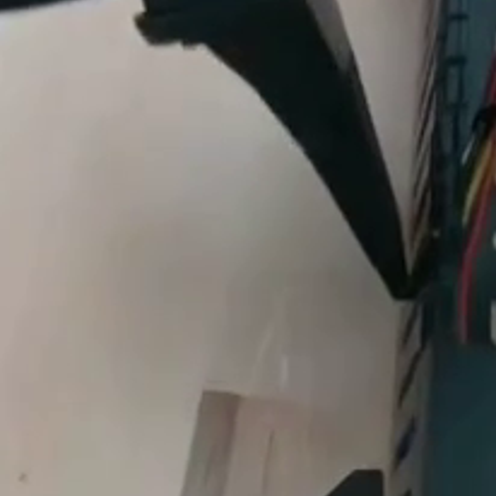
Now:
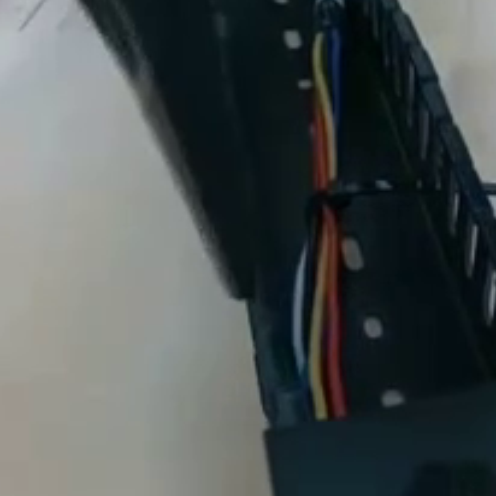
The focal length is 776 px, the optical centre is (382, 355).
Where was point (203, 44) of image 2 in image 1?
moved
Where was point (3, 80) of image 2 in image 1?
out of view
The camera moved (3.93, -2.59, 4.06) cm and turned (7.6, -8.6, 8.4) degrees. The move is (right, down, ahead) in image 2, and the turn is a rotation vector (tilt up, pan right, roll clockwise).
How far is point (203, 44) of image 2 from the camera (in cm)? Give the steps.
Same point in image 1: it moved, so can't triangulate
Estimated depth: about 10.1 cm
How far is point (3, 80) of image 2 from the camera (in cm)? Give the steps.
Same point in image 1: out of view, so can't triangulate
Estimated depth: about 23.0 cm
